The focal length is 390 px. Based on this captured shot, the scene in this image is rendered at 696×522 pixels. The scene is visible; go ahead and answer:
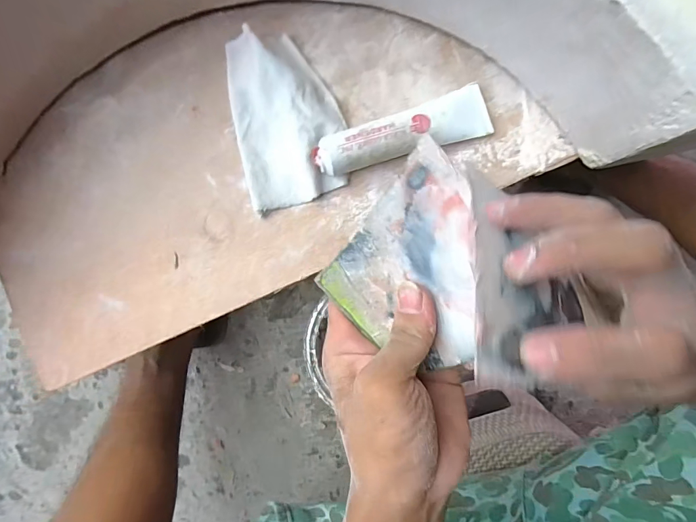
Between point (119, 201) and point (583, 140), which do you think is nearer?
point (583, 140)

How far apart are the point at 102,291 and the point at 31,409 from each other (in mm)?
431

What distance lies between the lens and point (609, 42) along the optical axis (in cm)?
25.9

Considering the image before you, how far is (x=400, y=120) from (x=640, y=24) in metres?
0.173

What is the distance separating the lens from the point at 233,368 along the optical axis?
2.064ft

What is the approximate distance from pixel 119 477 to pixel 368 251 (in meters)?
0.373

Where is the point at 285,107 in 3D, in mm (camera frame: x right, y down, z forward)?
(-58, -144, 367)

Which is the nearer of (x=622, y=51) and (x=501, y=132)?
(x=622, y=51)

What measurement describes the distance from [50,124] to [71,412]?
0.471 m

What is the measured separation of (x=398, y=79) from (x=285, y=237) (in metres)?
0.190

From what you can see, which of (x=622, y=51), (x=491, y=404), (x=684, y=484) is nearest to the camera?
(x=622, y=51)

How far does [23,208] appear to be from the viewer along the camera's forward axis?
1.279 ft

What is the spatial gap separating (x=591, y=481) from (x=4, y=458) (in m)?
0.822

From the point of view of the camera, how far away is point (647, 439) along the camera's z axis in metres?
0.338

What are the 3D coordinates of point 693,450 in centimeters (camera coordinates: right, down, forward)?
(27.0, 14.8, 30.8)

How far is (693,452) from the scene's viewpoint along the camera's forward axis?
307 mm

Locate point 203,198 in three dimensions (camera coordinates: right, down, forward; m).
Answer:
(-0.141, -0.061, 0.384)

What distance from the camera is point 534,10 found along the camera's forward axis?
289mm

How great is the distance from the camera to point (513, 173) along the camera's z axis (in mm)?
378

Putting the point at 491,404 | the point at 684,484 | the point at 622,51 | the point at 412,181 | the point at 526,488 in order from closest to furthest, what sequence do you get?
the point at 412,181 → the point at 622,51 → the point at 684,484 → the point at 526,488 → the point at 491,404

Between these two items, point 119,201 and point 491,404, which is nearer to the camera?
point 119,201

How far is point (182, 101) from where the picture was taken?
0.392 m

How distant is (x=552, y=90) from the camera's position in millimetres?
341
